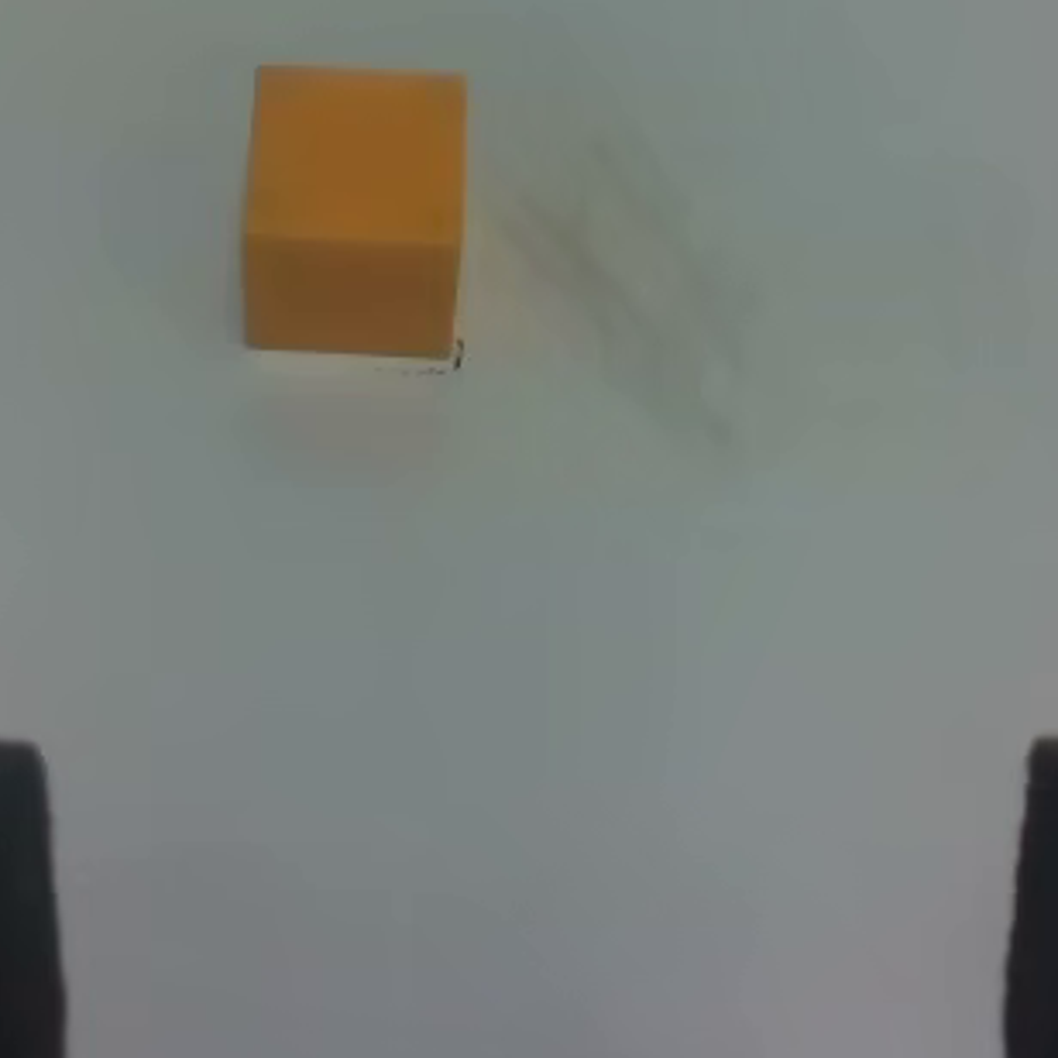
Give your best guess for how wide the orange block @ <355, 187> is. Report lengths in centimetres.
3.0cm

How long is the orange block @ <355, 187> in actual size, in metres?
0.044m

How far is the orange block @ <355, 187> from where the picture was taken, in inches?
11.5in

